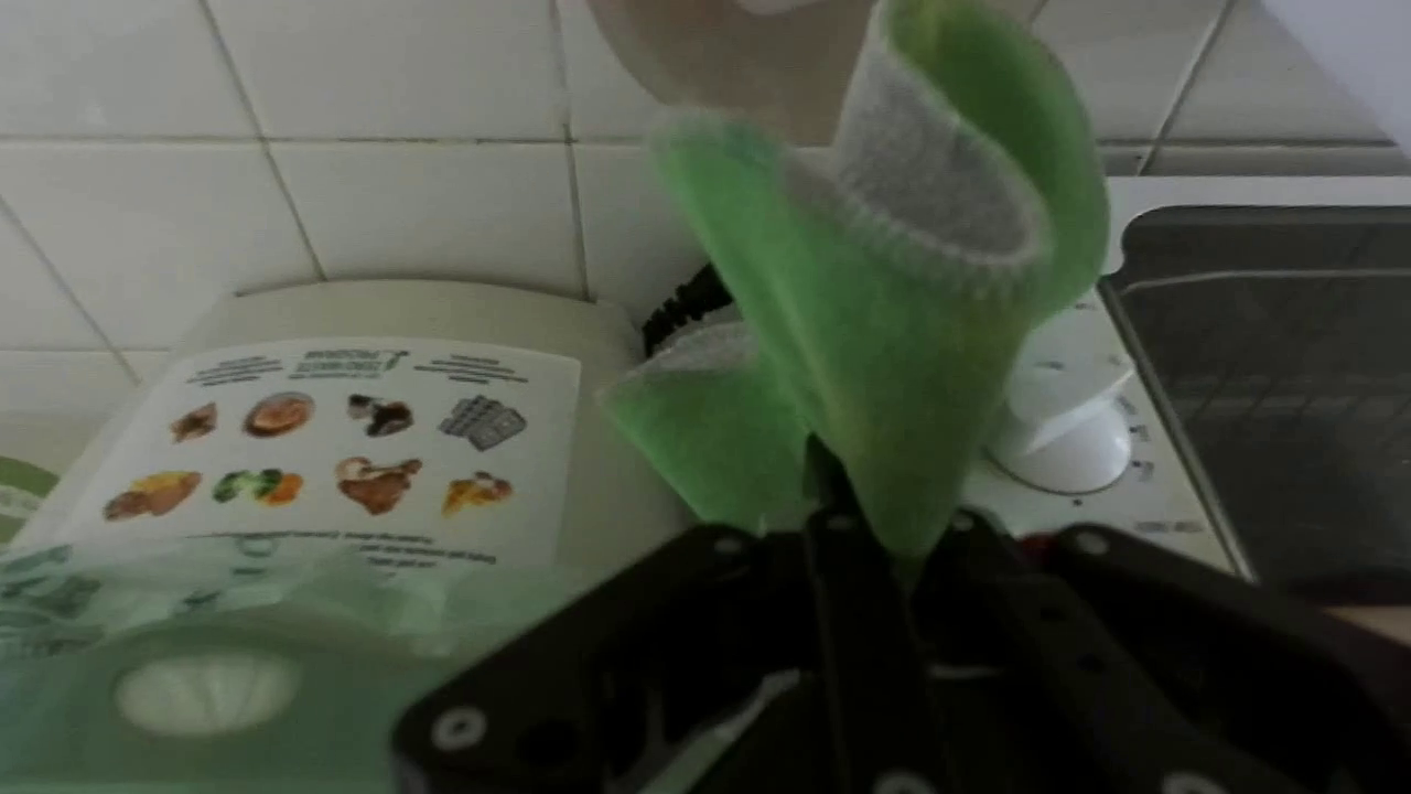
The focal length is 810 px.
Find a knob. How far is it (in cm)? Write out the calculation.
Location: (1061, 442)
Opposite edges: (1059, 492), (1061, 363)
Apparent size = √((1061 − 1059)² + (492 − 363)²) = 129 px
Real size ≈ 3.4 cm
Depth = focal length × real size ÷ apparent size = 810 × 3.4 ÷ 129 = 21.3 cm
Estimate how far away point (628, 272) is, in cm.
35.3
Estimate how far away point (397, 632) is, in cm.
20.8
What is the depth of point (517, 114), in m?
0.29
